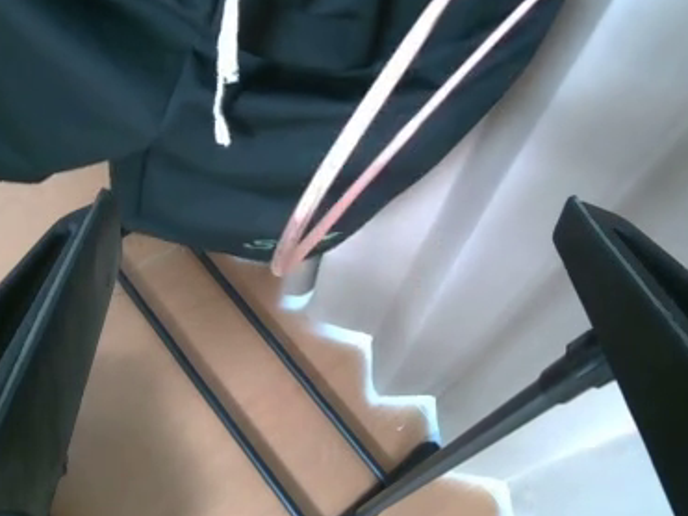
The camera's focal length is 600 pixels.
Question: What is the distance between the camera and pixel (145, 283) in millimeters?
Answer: 1193 mm

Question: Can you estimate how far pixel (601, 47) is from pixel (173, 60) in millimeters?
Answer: 343 mm

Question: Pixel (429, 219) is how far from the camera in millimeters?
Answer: 853 mm

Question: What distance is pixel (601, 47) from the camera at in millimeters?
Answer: 500 mm

